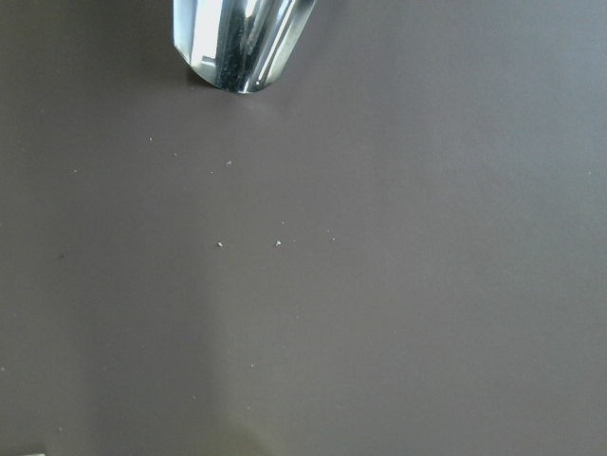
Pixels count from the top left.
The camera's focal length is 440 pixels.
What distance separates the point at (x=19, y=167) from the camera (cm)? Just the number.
28.7

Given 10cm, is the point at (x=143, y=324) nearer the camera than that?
no

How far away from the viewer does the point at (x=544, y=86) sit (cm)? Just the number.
29.6

